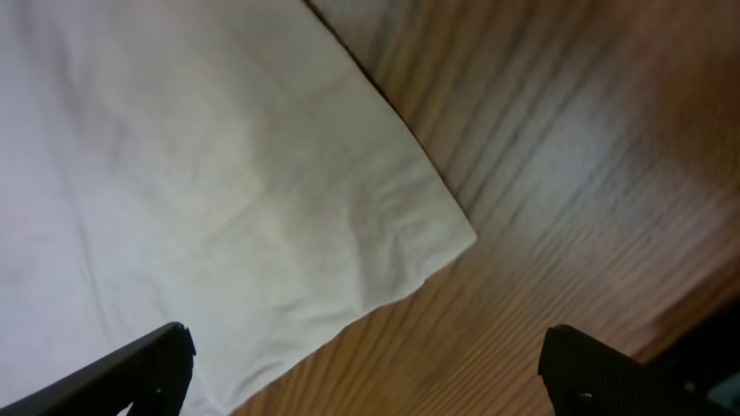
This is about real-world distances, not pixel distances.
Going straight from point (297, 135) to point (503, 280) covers 4.7 inches.
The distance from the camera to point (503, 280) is 7.2 inches.
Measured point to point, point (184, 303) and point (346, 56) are 6.2 inches apart.
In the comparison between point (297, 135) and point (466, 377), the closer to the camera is point (297, 135).
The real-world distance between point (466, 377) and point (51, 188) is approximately 9.4 inches.
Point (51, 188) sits 7.0 inches from the camera.
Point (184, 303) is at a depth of 8.1 inches.
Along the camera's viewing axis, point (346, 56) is 5.4 inches out.
